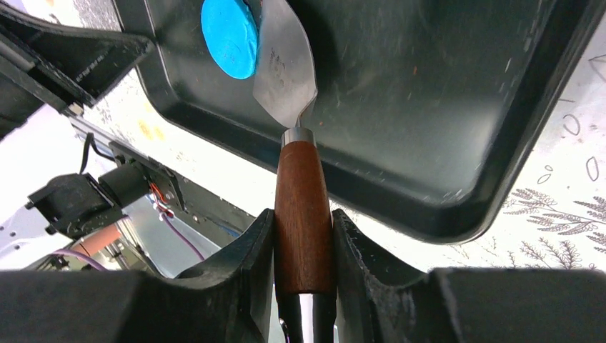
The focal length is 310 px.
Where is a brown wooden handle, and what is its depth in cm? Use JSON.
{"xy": [304, 260], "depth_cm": 11.3}
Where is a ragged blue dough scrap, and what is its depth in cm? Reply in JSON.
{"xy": [230, 33], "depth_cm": 23.3}
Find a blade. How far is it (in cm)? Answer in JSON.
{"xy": [284, 88], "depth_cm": 22.2}
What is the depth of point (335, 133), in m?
0.231
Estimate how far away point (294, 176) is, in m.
0.142
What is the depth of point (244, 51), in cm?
23.4
